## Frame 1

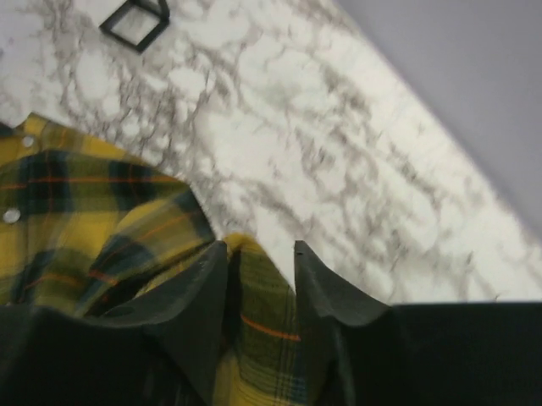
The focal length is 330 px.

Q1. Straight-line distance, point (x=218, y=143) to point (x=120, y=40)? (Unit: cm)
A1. 20.9 centimeters

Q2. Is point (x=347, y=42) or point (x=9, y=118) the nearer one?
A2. point (x=9, y=118)

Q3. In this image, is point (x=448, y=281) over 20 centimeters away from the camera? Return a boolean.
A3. true

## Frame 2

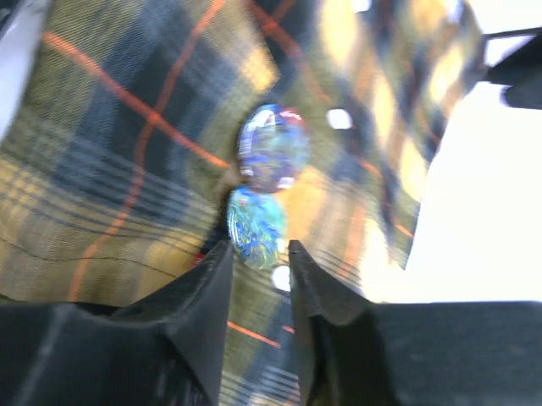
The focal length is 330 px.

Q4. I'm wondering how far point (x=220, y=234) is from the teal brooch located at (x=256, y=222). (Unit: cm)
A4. 1.8 centimeters

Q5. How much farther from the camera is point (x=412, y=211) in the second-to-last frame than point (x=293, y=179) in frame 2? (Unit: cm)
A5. 23.0 centimeters

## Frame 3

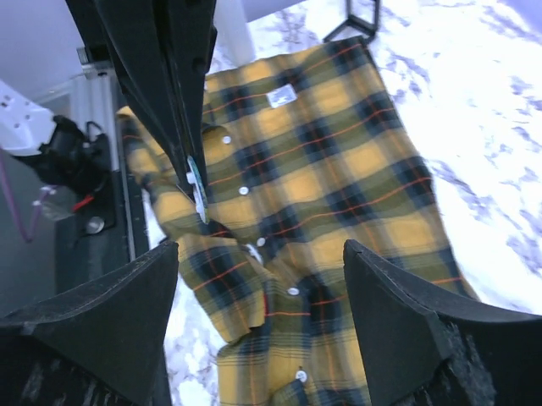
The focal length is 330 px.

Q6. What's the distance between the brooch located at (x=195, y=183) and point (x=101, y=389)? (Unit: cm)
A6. 12.9 centimeters

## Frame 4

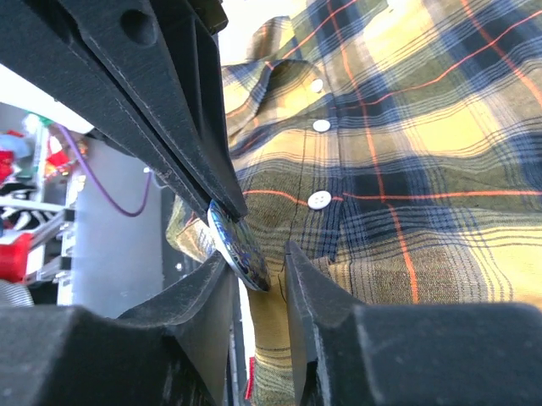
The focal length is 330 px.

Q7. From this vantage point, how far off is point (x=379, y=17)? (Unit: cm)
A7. 30.5 centimeters

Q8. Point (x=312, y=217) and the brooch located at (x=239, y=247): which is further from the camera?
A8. point (x=312, y=217)

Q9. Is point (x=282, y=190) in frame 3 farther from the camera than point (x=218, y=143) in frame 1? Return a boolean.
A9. true

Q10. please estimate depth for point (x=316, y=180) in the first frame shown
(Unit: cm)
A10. 40.6 centimeters

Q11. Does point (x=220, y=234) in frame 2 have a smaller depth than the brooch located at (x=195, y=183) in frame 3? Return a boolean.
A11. true

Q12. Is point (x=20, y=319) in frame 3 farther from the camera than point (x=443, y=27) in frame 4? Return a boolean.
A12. false

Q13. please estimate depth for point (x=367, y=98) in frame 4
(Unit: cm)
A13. 30.8 centimeters

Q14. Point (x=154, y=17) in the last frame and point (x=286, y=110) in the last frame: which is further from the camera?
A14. point (x=286, y=110) in the last frame

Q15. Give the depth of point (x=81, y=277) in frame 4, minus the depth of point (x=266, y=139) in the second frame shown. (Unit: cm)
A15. 55.5 centimeters

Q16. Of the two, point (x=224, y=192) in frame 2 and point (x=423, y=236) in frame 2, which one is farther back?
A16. point (x=423, y=236) in frame 2

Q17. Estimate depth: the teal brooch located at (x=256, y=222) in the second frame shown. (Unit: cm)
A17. 15.3 centimeters

